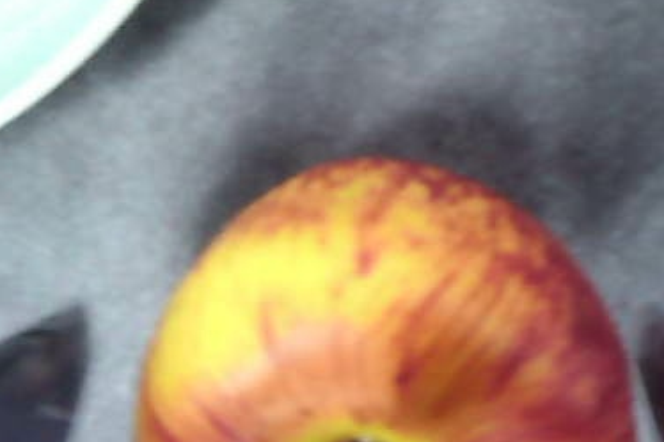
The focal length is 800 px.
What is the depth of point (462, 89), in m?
0.15
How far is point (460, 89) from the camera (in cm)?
15.1
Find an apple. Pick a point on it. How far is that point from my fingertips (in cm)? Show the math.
Where the fingertips would meet: at (366, 325), depth ≈ 13.4 cm
Apple: at (380, 370), depth ≈ 9.0 cm
Ahead = object depth − fingertip depth = 9.0 − 13.4 = -4.4 cm
Right of the fingertips ≈ 0.2 cm
Down from the fingertips ≈ -0.4 cm
Total distance = √(ahead² + right² + down²) = √((-4.4)² + 0.2² + (-0.4)²) = 4.4 cm
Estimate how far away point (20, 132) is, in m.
0.16
